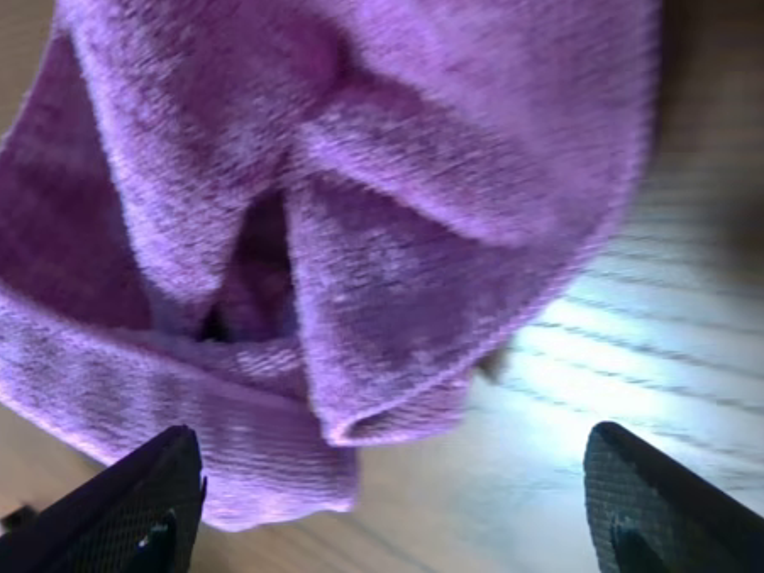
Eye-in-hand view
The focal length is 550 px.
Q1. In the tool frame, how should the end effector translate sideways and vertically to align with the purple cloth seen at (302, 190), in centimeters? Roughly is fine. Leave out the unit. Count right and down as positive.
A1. -2, -3

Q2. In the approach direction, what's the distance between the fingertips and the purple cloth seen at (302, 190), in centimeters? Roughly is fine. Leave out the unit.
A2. 6

